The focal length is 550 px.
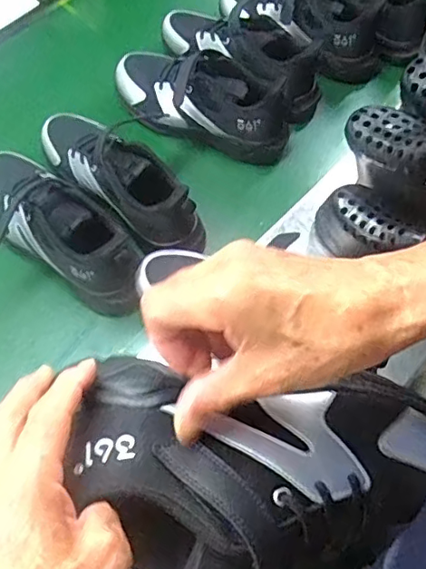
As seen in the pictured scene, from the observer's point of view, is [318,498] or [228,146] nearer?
[318,498]

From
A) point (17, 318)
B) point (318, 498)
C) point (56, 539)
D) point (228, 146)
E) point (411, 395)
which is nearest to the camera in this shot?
point (56, 539)

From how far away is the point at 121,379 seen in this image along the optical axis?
33.4 centimetres

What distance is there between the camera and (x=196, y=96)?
28.12 inches

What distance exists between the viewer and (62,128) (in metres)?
0.71

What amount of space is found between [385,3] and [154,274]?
0.53m

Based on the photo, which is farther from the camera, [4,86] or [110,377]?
[4,86]

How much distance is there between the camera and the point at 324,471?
1.040 feet

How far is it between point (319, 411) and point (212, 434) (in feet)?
0.22

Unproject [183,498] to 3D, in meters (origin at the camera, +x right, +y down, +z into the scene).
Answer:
(-0.015, 0.106, 0.283)

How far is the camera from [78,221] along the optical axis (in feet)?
1.99

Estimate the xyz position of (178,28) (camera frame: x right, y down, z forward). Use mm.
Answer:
(-52, -383, 793)

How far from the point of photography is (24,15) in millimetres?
831

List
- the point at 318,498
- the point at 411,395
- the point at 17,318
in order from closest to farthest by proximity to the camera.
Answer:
the point at 318,498 < the point at 411,395 < the point at 17,318

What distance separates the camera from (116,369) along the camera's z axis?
0.34 metres

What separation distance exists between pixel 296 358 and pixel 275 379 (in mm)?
16

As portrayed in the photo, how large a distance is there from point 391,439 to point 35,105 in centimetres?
71.0

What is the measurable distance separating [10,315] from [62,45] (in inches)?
18.09

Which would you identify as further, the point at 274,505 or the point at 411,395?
the point at 411,395

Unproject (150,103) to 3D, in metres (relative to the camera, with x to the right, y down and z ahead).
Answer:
(-0.088, -0.254, 0.749)

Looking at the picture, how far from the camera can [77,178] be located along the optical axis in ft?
2.24

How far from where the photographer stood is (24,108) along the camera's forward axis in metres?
0.81
